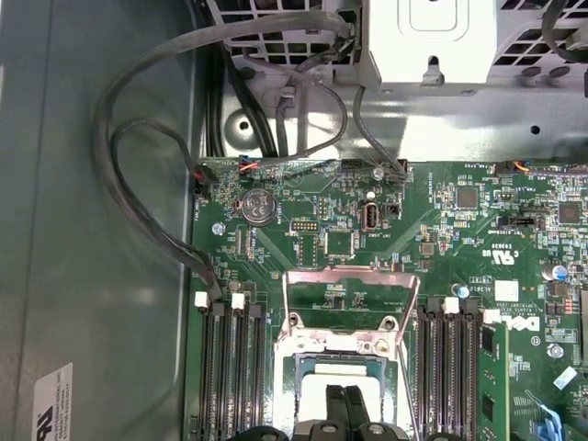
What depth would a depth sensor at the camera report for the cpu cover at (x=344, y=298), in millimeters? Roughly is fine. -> 212
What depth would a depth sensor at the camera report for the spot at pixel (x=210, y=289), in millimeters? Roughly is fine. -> 198
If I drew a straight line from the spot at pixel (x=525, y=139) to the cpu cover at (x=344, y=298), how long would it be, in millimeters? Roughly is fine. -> 146
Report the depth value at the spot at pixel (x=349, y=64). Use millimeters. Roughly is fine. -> 219
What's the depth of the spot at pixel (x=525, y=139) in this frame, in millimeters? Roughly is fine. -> 219
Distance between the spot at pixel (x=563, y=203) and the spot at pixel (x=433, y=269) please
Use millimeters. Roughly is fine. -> 88
